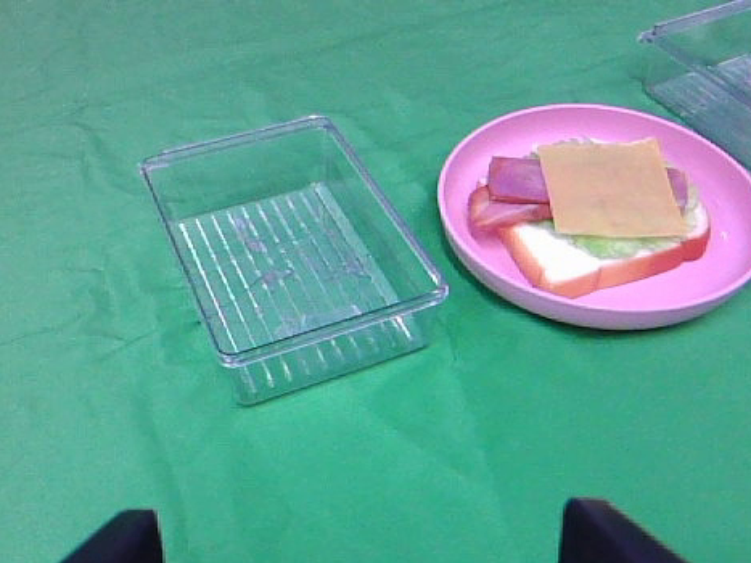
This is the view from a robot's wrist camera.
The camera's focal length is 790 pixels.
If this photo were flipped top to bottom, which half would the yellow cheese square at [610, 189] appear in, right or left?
right

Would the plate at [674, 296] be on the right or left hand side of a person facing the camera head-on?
left

